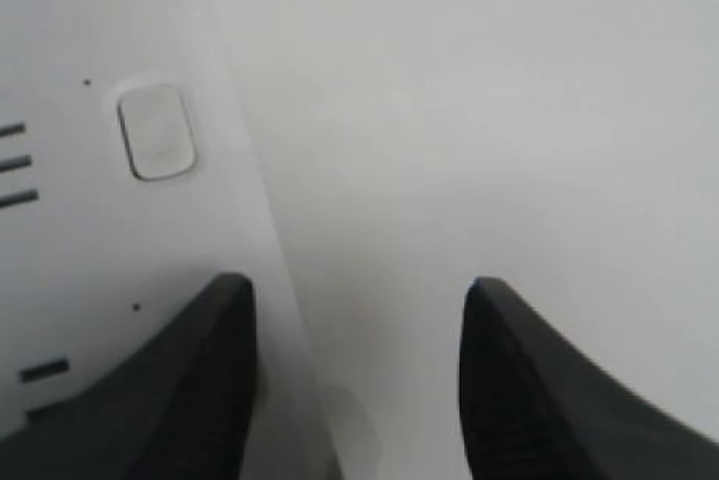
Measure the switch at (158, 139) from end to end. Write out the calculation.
Physical size ≈ 1.7 cm
Edge pixels: (146, 88), (168, 176)
Size in pixels = √((168 - 146)² + (176 - 88)²) = 91 px
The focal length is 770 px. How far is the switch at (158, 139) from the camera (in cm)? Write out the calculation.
Depth = focal length × physical size / size in pixels = 770 × 1.7 / 91 = 14.4 cm
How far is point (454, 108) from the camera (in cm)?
17.4
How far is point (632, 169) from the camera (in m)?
0.173
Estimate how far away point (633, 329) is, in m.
0.161
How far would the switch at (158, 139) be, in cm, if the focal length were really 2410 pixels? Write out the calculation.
Depth = focal length × physical size / size in pixels = 2410 × 1.7 / 91 = 45.0 cm
